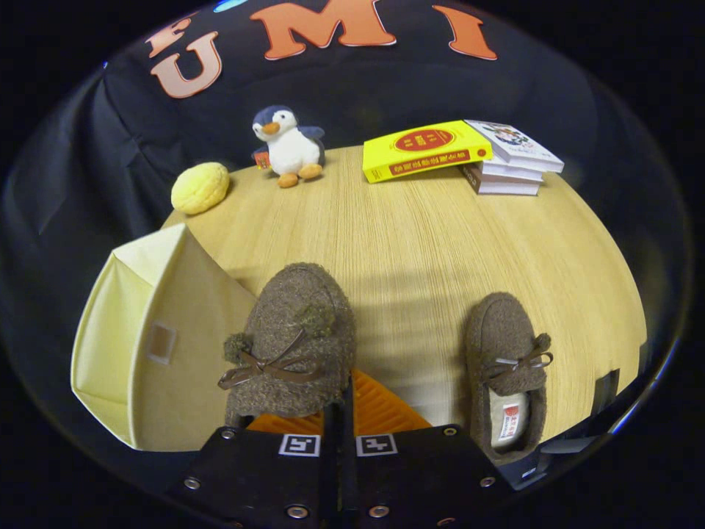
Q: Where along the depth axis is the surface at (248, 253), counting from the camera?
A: 40.8 cm
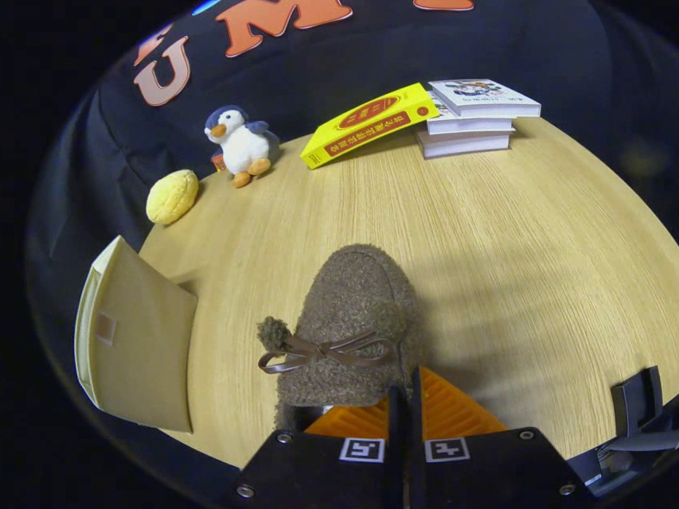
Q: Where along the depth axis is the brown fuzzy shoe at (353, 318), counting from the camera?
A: 13.7 cm
